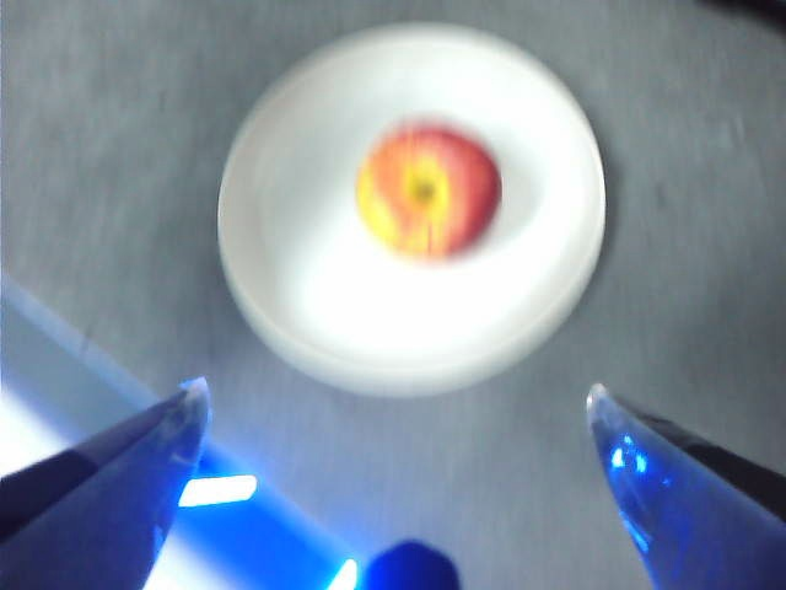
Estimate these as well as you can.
What's the range from the camera to the plate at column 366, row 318 in metres? Number only. 0.300
What's the range from the camera to the apple in metres? Number only. 0.243
What's the lateral misalignment of the plate relative to the jaws in metres? left 0.019
Is the apple on the left or right of the gripper as seen in the photo? right
Vertically, in the tool's frame, how far is it from the tool tip's line to the apple in metres? up 0.029
